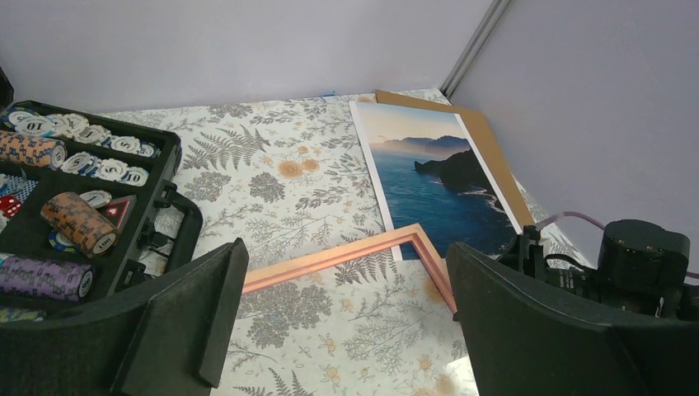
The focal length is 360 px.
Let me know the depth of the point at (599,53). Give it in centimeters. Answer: 67.9 cm
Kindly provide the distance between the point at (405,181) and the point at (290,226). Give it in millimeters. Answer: 254 mm
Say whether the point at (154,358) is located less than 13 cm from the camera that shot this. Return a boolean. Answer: True
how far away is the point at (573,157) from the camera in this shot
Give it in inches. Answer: 30.0 in
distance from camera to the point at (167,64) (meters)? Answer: 0.556 m
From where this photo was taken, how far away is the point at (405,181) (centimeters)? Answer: 68.5 cm
